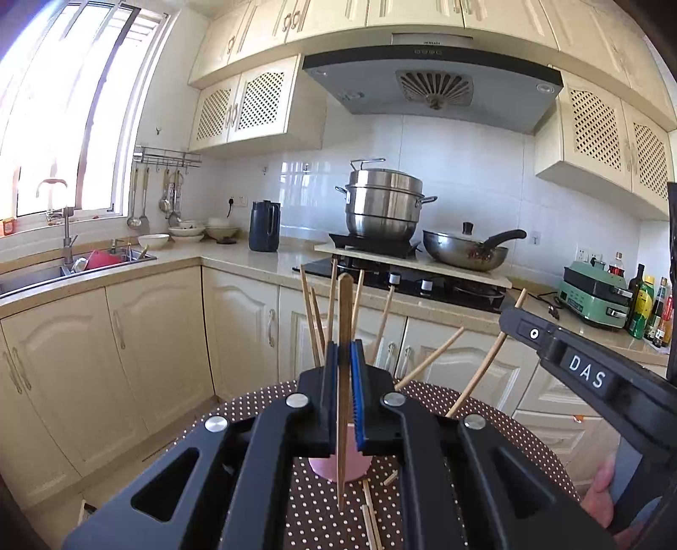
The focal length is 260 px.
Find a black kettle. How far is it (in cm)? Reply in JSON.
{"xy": [264, 226], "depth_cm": 109.1}
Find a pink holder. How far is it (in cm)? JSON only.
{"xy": [358, 463], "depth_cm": 24.2}
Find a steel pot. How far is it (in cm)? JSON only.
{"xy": [466, 253], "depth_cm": 71.0}
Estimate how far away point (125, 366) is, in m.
0.655
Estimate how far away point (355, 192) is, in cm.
84.0
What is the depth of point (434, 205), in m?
1.083
